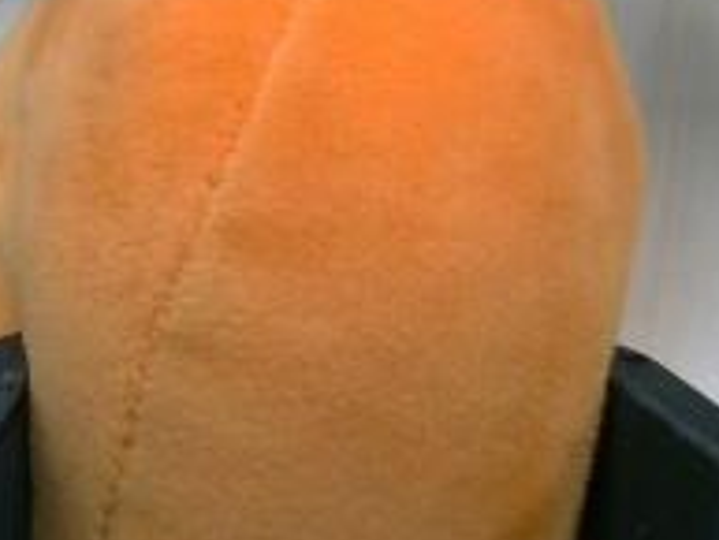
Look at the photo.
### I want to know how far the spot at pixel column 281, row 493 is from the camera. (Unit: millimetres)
70 millimetres.

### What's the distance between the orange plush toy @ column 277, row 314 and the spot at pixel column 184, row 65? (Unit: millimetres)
24 millimetres.

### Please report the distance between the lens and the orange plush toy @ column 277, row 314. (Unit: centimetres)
7.0 centimetres.

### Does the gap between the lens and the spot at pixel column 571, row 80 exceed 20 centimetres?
No.

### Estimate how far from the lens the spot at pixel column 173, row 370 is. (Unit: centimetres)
6.9 centimetres.

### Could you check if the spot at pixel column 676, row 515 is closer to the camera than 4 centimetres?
No.

